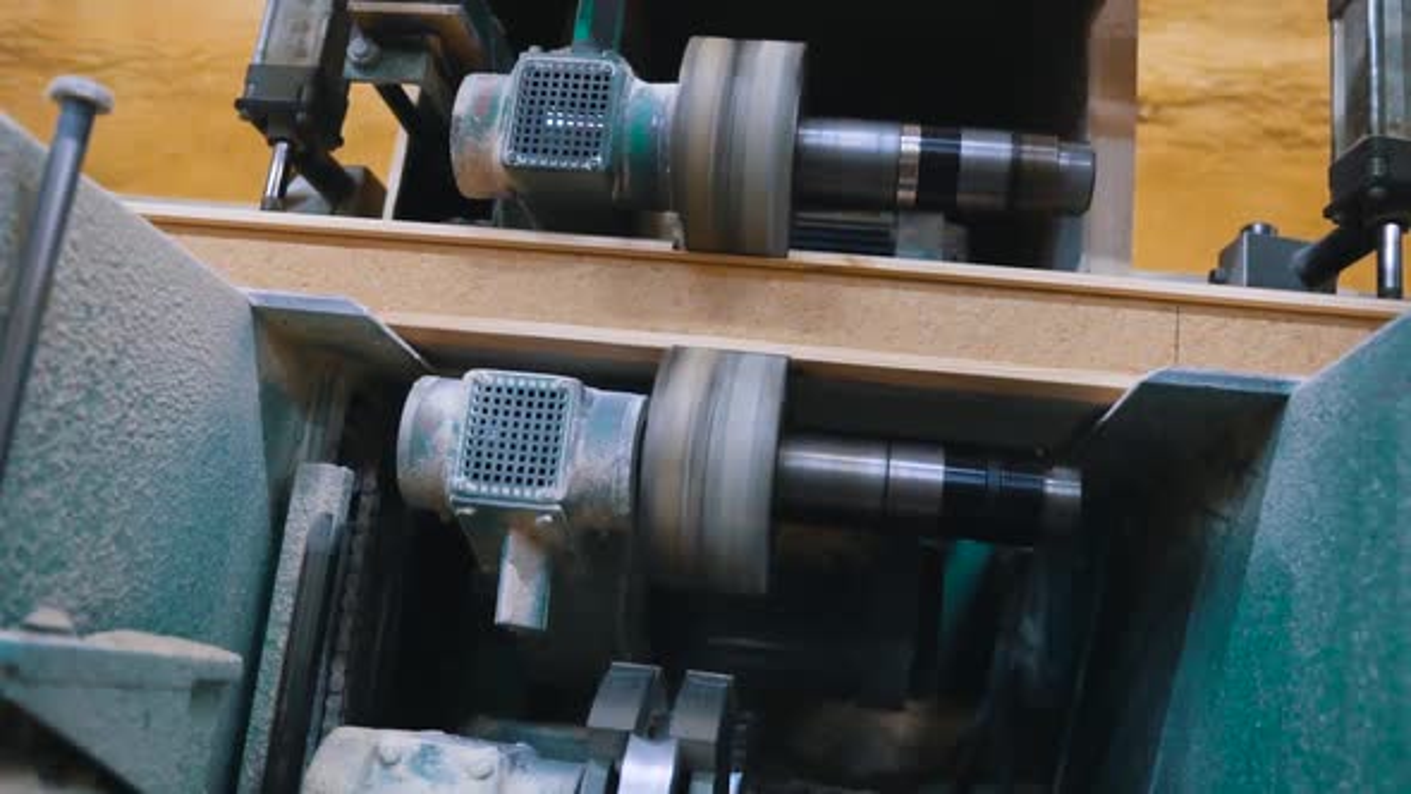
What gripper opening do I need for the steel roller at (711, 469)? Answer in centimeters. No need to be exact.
approx. 10 cm
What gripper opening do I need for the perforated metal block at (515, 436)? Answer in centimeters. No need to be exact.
approx. 8 cm
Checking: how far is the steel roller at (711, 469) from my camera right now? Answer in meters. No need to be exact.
approx. 1.10 m
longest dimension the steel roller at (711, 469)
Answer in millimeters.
approx. 177 mm
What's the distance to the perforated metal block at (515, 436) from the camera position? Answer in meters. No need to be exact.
approx. 1.08 m
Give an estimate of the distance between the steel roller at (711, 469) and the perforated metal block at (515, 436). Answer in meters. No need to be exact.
approx. 0.15 m
